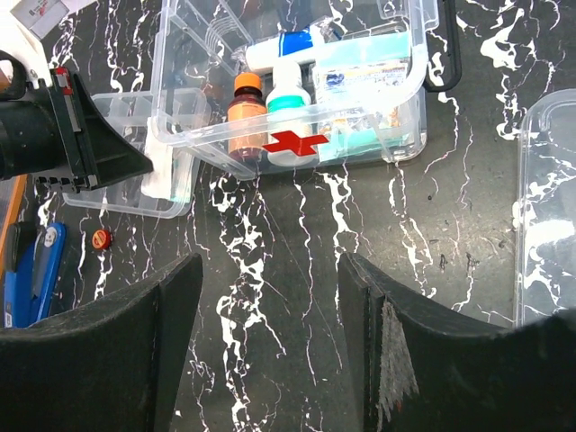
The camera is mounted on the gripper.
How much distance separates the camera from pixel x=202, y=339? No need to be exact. Approximately 38 centimeters
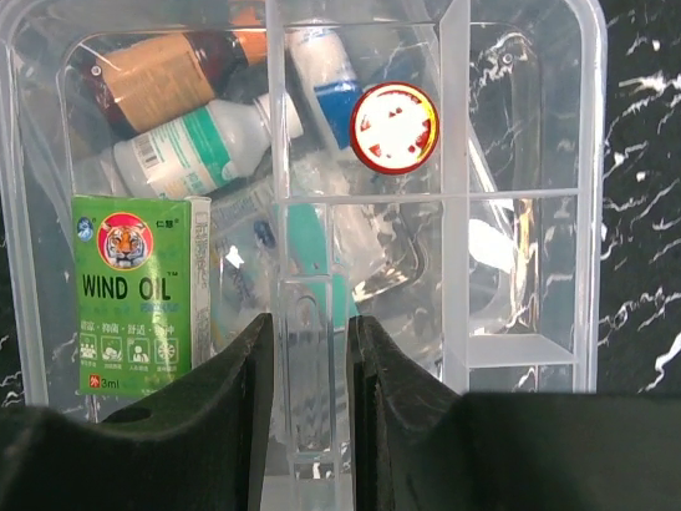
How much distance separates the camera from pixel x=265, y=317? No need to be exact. Approximately 14 centimeters
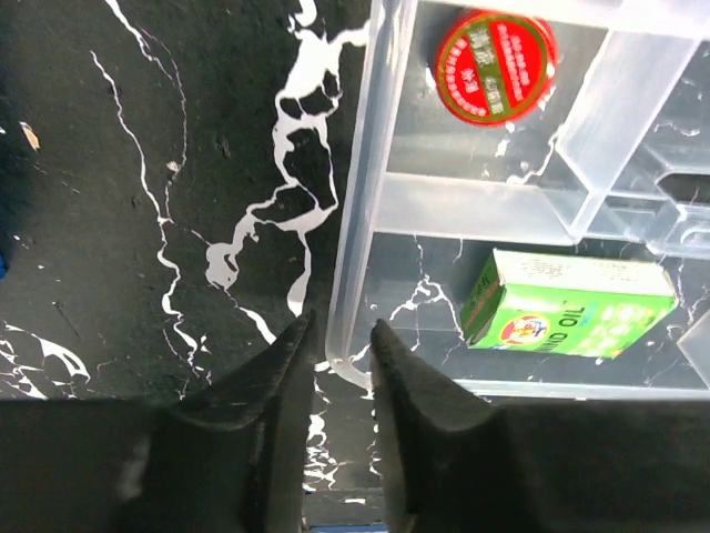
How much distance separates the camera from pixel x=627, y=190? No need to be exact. Approximately 12 centimeters
